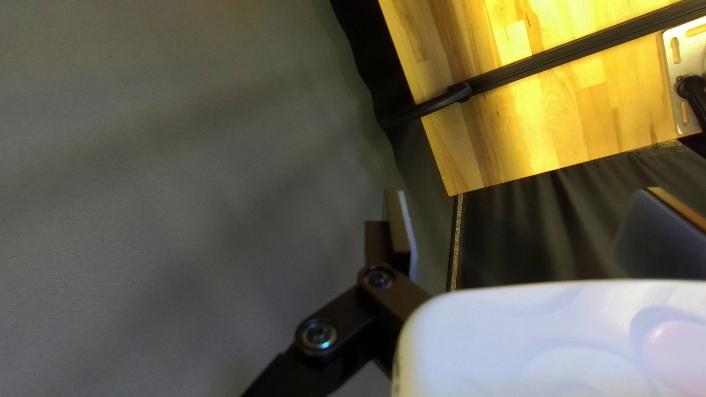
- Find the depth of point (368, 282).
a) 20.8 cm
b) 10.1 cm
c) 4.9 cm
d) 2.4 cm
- b) 10.1 cm
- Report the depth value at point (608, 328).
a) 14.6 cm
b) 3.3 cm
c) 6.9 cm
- c) 6.9 cm
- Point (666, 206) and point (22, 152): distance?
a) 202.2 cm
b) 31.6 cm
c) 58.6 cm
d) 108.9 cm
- b) 31.6 cm
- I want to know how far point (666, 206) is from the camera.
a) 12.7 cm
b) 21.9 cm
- a) 12.7 cm
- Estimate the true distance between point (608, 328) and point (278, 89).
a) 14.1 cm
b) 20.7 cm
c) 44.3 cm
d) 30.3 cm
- c) 44.3 cm
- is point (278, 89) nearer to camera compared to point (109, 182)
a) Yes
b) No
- b) No
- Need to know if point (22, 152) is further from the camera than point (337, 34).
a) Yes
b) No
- b) No
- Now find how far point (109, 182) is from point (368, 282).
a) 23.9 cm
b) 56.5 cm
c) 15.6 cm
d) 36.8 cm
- a) 23.9 cm
